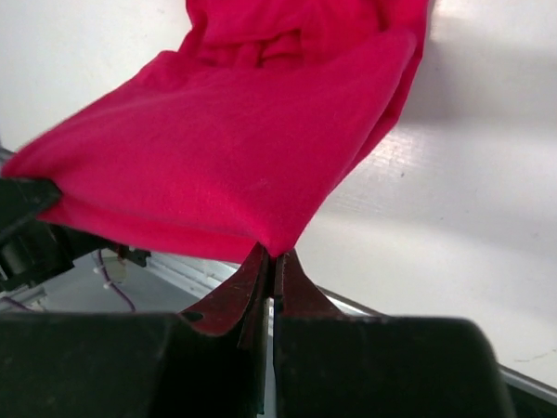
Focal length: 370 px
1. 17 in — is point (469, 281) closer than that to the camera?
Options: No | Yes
Yes
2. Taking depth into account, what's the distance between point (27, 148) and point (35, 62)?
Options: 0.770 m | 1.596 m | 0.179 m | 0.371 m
0.371 m
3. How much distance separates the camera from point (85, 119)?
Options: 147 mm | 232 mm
232 mm
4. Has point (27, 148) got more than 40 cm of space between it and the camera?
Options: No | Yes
No
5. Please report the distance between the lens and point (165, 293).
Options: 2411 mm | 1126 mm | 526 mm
526 mm
